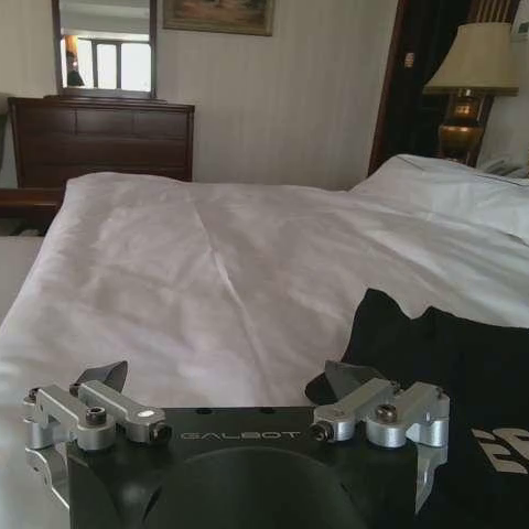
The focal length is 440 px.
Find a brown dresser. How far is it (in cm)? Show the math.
Position in the image: (65, 138)
Endpoints: (13, 142), (192, 142)
Apparent size = 192 − 13 = 179 px
Physical size ≈ 113.3 cm
Depth = focal length × physical size ÷ apparent size = 440 × 113.3 ÷ 179 = 278.5 cm
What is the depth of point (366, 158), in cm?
360.5
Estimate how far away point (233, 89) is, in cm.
326.4
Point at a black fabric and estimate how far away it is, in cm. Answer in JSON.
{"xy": [494, 369], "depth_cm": 46.5}
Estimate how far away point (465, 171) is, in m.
1.32
